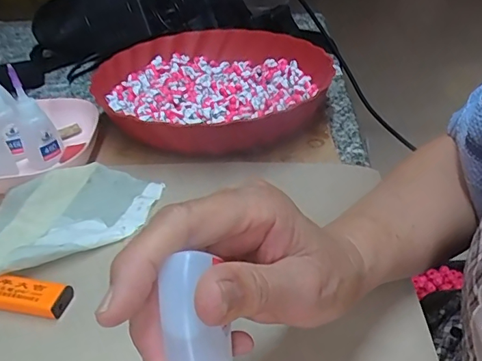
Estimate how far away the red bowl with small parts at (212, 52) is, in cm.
49.1
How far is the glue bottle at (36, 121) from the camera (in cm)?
40.0
